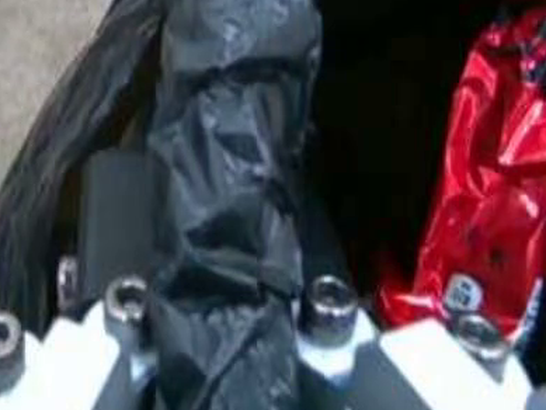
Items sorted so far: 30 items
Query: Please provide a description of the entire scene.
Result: Crumpled black plastic runs down the middle of the view, with more dark material to its left and a shiny, wrinkled red item on the right. White and dark gripper parts with metal bolts extend along the bottom edge. The area behind the items is mostly very dark, apart from a light beige surface in the upper left corner.
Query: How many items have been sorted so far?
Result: A total of 30 items have been sorted so far.
Query: Tell me the distance from the camera to the crushed red can at column 543, row 111. No need to be exact. Spell it out.
Result: Two hundred twenty millimetres.
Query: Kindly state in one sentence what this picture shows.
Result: The picture shows a close view of crumpled black plastic and a shiny red item above the bolted white and dark parts of a gripper.
